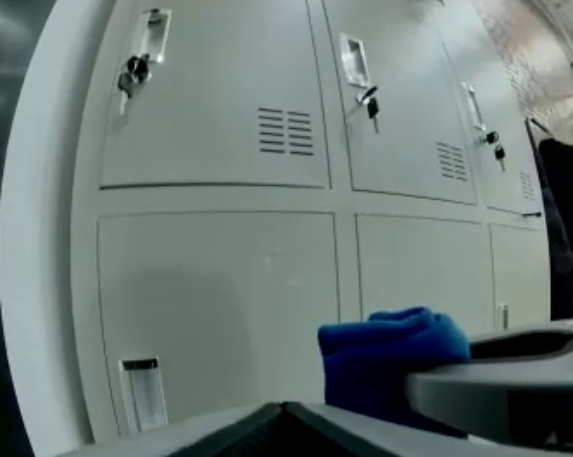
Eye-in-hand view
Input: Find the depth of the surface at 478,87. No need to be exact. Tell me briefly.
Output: Depth: 0.50 m.
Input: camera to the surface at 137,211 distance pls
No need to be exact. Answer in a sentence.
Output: I'd estimate 0.25 m.
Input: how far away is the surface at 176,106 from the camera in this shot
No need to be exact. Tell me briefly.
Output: 0.28 m from the camera.
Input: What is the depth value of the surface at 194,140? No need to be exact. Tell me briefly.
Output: 0.28 m from the camera.
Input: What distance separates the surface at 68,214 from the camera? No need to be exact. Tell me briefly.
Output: Somewhere near 0.23 m.
